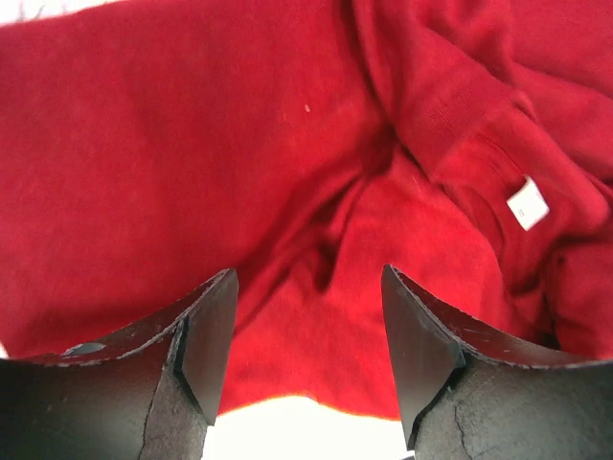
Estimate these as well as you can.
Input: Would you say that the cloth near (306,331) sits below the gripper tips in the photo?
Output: yes
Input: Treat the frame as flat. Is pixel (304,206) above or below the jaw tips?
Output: above
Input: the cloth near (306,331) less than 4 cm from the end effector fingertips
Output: no
